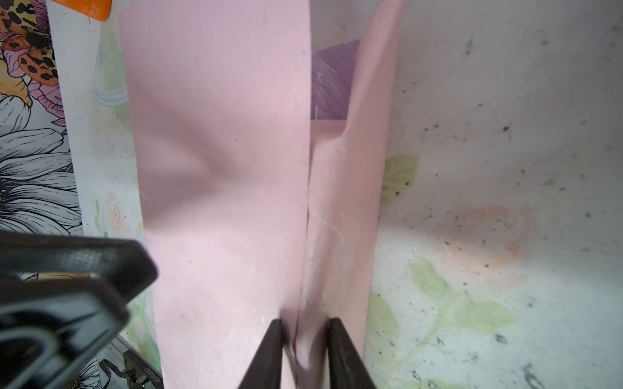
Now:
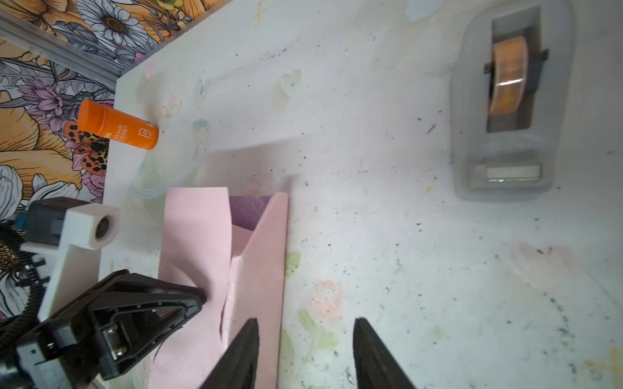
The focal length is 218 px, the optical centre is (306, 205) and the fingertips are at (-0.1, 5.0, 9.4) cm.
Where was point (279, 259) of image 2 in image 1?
[378, 166]
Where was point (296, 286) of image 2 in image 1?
[406, 220]
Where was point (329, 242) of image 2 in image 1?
[507, 123]
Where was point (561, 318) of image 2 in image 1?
out of view
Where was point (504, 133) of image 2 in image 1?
out of view
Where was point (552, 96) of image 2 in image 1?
out of view
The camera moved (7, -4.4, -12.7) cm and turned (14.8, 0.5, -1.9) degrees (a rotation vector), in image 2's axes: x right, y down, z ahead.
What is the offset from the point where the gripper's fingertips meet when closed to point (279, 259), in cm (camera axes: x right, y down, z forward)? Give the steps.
Match in image 1: (378, 166)
Lens distortion: small
Corrected for the turn = (378, 166) rotated by (-14.8, -0.5, 1.9) degrees = (375, 225)
Disparity in x = 375 - 279 = 96 px
Pixels from centre = 375 - 306 = 69 px
Depth = (focal length × move right - pixels from centre × move ahead) / disparity = (218 × 7 - 69 × (-12.7)) / 96 = (1526 - (-876.3)) / 96 = 2402.3 / 96 = 25.0 cm
Right of the camera ≈ -3.1 cm
Down from the camera ≈ 5.7 cm
From the fingertips = (right, down, depth) - fingertips = (-3.1, 5.7, 25.0) - (-0.1, 5.0, 9.4) = (-3.0, 0.7, 15.6) cm
Would closing now pinch that exact spot? no
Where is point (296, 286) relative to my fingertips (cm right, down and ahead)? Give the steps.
Match in image 1: (406, 220)
Lens distortion: small
Corrected for the turn = (406, 220) rotated by (-14.8, -0.5, 1.9) degrees = (408, 282)
Disparity in x = 408 - 296 = 112 px
Pixels from centre = 408 - 306 = 102 px
Depth = (focal length × move right - pixels from centre × move ahead) / disparity = (218 × 7 - 102 × (-12.7)) / 112 = (1526 - (-1295.4)) / 112 = 2821.4 / 112 = 25.2 cm
Right of the camera ≈ -1.1 cm
Down from the camera ≈ 8.7 cm
From the fingertips = (right, down, depth) - fingertips = (-1.1, 8.7, 25.2) - (-0.1, 5.0, 9.4) = (-1.0, 3.7, 15.8) cm
Would closing now pinch that exact spot? no
